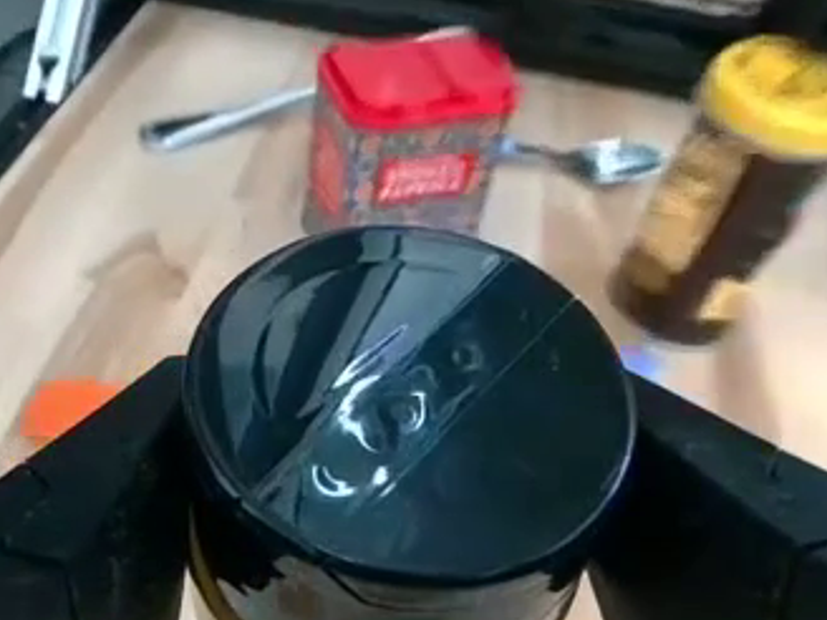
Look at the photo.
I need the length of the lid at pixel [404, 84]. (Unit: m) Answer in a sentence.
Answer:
I'd guess 0.067m.
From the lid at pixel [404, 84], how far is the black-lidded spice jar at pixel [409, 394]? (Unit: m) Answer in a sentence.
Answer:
My estimate is 0.214m.
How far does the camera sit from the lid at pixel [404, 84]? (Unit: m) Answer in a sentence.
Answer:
It's 0.283m away.
